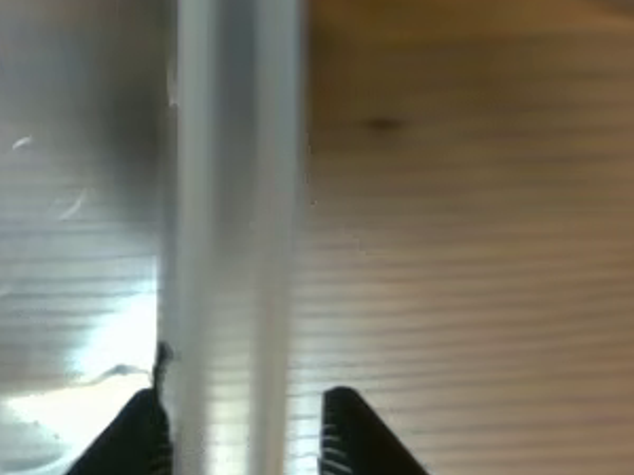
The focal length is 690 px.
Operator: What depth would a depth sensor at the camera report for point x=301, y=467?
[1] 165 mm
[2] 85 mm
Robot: 1
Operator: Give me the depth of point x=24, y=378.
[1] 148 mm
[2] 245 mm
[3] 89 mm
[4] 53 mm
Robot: 1
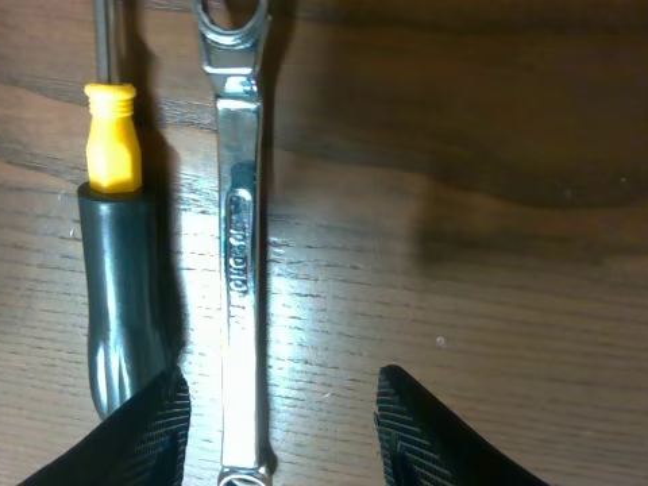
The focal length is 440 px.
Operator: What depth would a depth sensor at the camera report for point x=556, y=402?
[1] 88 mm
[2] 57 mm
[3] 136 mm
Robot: 3
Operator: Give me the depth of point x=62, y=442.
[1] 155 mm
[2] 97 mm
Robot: 1
